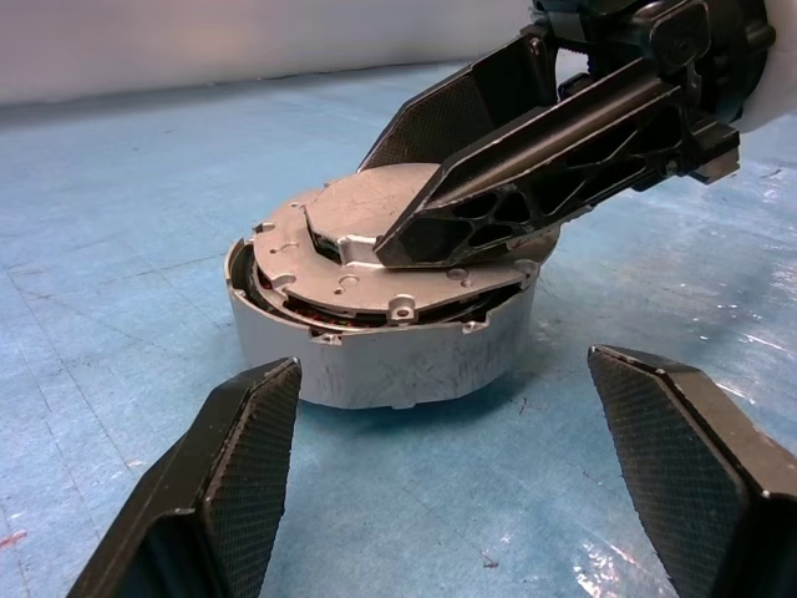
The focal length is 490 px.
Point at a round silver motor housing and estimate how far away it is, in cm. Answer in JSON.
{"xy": [380, 336], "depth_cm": 11.3}
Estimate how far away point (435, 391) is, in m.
0.124
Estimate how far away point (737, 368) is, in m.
0.153
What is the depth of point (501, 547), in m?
0.101
